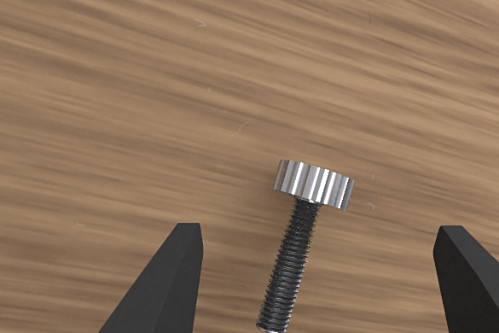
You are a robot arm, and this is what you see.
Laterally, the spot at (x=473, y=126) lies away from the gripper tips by 7 centimeters to the right.
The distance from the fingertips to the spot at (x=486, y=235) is 10 centimeters.
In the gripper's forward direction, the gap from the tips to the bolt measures 1 centimeter.
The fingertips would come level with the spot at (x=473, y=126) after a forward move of 7 centimeters.
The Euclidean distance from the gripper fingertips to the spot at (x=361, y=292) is 5 centimeters.
